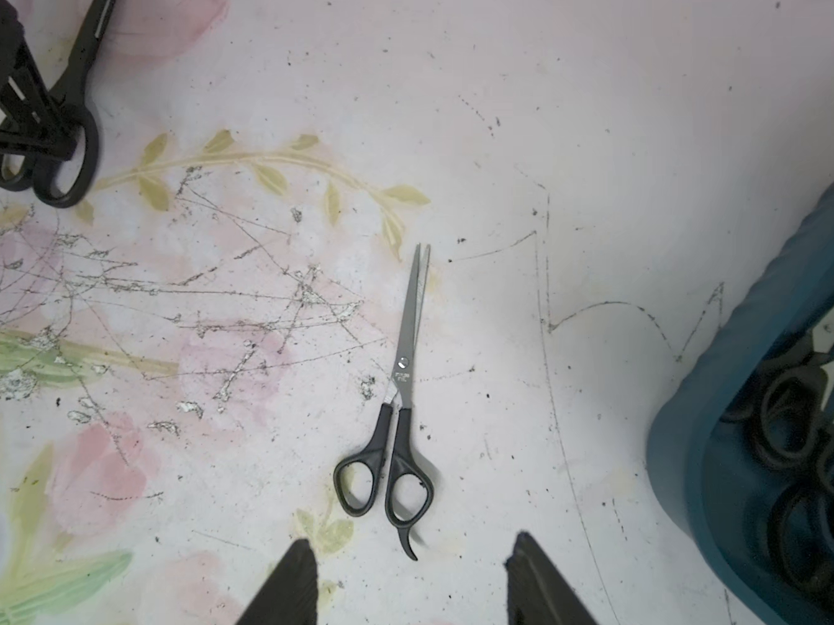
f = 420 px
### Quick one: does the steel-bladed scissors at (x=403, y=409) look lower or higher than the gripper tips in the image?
Higher

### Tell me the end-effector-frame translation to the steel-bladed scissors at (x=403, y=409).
Left: 0.4 cm, then down: 6.3 cm, then forward: 13.2 cm

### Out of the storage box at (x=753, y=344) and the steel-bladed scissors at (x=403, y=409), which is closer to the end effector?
The steel-bladed scissors

